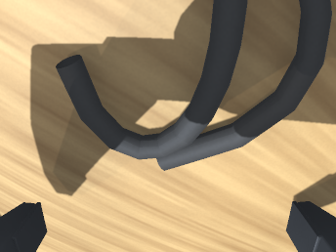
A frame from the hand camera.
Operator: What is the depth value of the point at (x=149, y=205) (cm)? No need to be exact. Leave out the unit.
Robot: 10
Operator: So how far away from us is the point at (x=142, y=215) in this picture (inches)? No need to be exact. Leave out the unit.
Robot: 4
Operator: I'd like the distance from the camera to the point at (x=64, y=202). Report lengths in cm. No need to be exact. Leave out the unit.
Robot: 10
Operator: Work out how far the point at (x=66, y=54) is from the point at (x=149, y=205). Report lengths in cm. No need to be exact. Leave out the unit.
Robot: 6
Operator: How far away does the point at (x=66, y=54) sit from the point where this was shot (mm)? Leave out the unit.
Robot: 66
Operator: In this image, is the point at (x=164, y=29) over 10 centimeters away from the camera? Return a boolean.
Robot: False
